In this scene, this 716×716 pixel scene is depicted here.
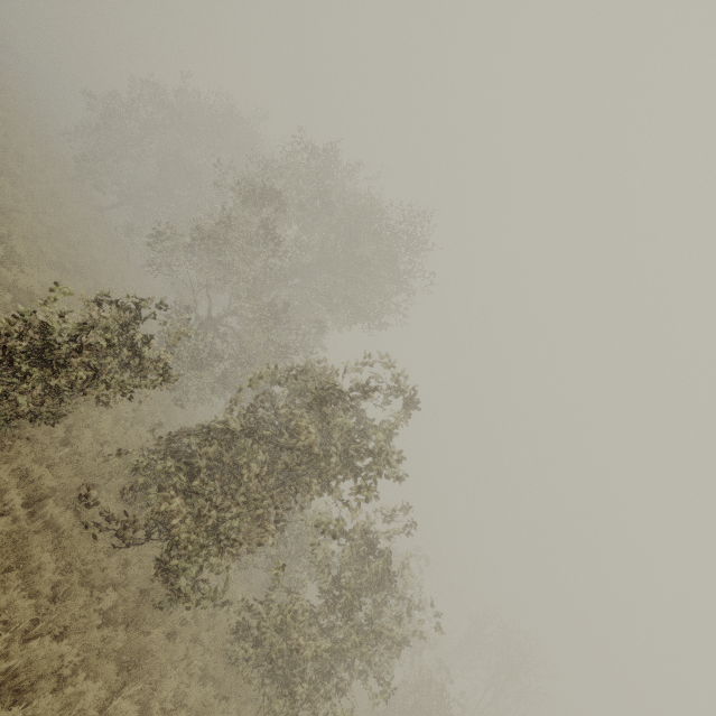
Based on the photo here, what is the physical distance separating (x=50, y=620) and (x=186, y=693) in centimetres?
364

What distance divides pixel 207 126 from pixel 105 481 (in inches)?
1209

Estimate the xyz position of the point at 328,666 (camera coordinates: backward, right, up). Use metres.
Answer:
(-9.15, -0.76, -7.86)

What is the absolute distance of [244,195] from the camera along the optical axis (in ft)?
50.3

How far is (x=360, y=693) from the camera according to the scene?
61.9ft

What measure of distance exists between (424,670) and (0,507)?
2273cm

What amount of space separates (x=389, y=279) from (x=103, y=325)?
56.1 ft

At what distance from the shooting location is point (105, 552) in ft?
25.9

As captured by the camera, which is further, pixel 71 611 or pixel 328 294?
pixel 328 294

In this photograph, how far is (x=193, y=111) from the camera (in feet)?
100

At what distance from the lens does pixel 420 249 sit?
19.4m

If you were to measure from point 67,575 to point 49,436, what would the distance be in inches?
139

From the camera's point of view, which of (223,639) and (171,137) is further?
(171,137)

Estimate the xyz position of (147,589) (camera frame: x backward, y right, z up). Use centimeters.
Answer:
(-874, -515, -565)

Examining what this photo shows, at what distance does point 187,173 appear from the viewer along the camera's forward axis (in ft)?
93.7

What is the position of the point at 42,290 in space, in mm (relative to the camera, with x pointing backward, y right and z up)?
(-11829, -10443, 2227)

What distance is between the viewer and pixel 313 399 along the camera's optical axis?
22.9ft

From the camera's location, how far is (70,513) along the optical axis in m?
7.23

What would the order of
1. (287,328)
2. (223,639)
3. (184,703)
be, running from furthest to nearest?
(287,328) → (223,639) → (184,703)

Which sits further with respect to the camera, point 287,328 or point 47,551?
point 287,328

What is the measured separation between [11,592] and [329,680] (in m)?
6.85

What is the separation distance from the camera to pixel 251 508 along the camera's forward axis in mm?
7193

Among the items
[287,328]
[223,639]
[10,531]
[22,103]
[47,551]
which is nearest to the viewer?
[10,531]
